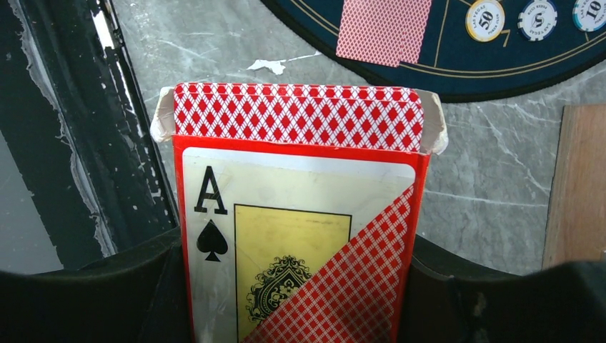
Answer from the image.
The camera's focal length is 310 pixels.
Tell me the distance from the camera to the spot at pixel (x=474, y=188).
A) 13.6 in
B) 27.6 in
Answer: A)
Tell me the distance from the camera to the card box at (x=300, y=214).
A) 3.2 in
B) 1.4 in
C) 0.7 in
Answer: A)
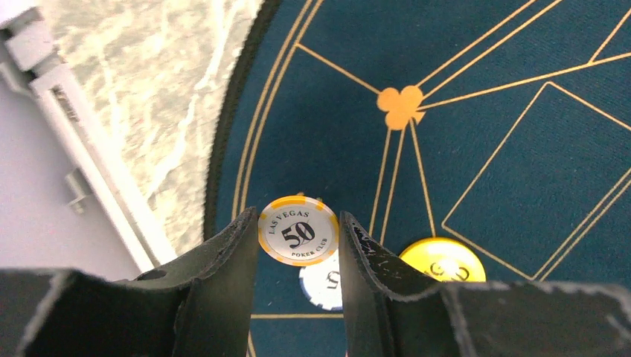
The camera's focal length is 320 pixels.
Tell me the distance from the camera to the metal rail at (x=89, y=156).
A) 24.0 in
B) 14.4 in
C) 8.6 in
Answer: C)
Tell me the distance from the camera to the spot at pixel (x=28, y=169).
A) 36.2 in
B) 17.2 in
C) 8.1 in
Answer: C)
